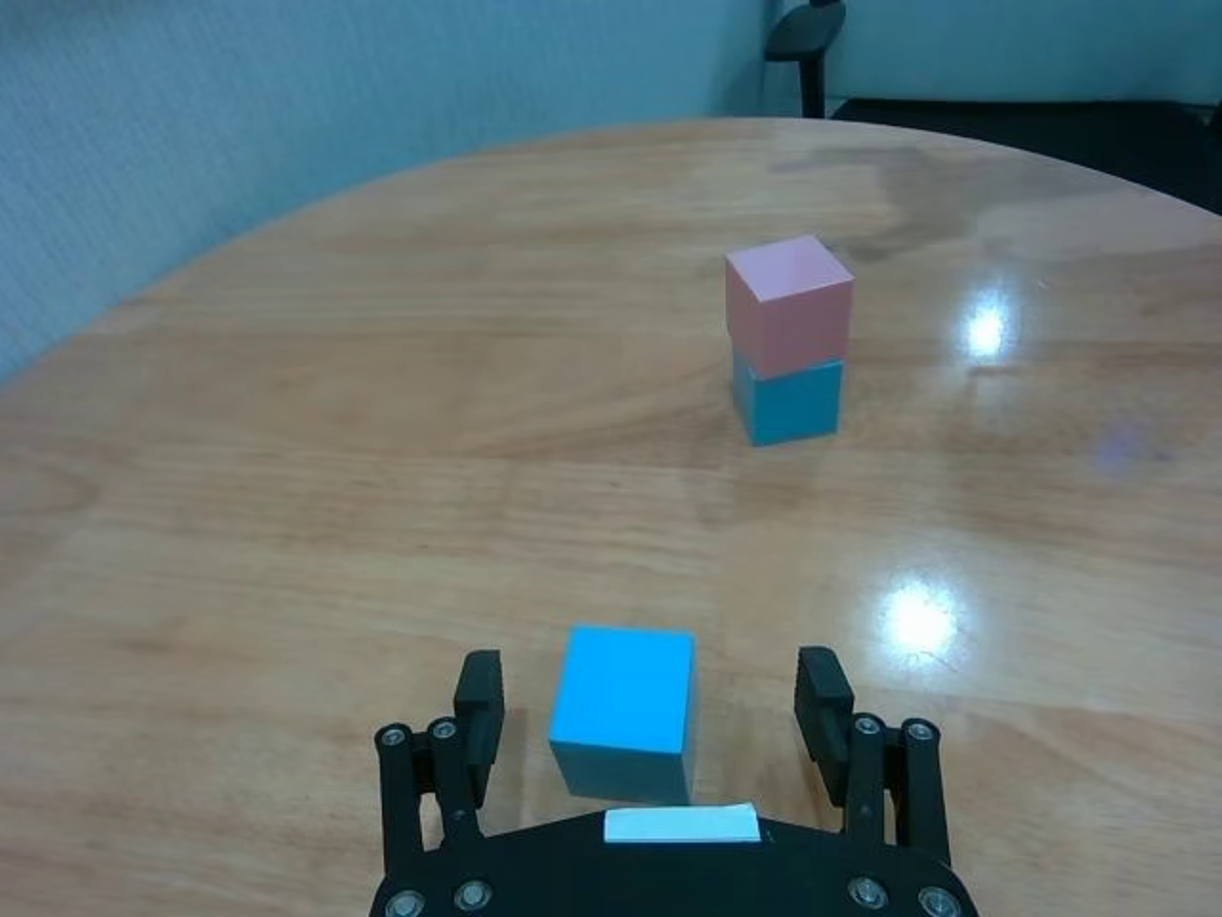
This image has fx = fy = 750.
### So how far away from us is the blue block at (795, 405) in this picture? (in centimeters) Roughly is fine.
It's roughly 25 cm from the lens.

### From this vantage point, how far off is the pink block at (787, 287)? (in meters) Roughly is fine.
Estimated at 0.22 m.

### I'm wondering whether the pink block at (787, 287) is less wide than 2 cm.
No

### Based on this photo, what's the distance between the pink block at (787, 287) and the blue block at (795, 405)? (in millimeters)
Close to 44 mm.

